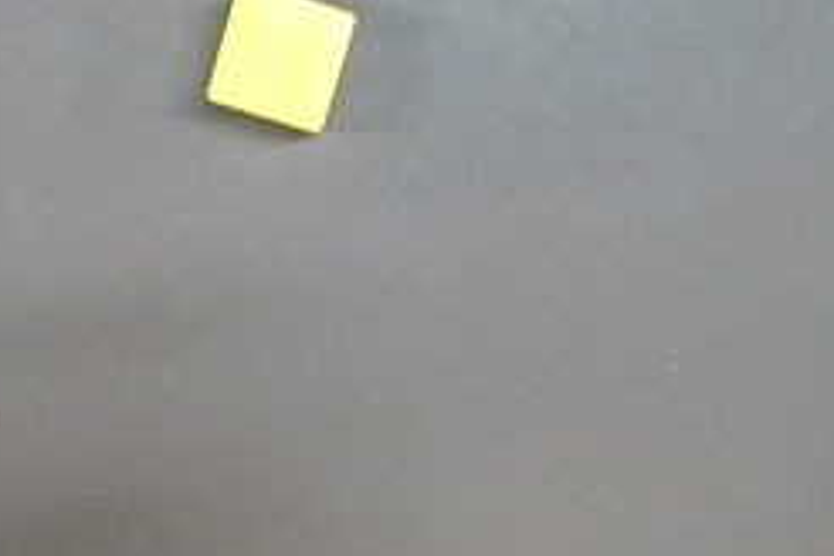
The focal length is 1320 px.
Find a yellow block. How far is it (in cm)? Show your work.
Location: (283, 52)
Edge pixels: (225, 40), (338, 74)
Size in the image = √((338 - 225)² + (74 - 40)²) = 118 px
Physical size ≈ 4.8 cm
Distance from the camera = focal length × physical size / size in the image = 1320 × 4.8 / 118 = 53.7 cm
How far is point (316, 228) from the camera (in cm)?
58.9
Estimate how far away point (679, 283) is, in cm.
59.2
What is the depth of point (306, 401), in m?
0.605
